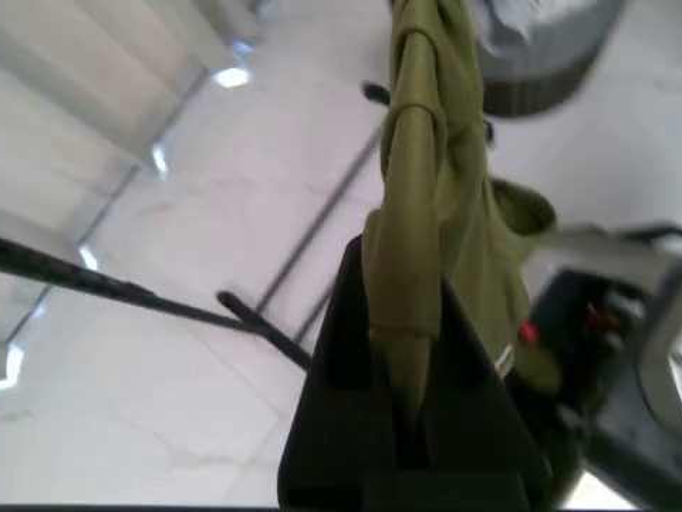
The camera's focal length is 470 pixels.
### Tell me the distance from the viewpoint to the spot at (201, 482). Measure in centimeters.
about 114.5 centimeters

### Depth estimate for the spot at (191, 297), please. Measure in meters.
about 1.322 meters

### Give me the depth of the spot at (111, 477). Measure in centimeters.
about 123.1 centimeters

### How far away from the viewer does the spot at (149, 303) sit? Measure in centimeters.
about 77.2 centimeters

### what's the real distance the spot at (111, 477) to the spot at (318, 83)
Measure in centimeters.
about 125.7 centimeters

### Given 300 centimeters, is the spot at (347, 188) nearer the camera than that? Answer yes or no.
yes

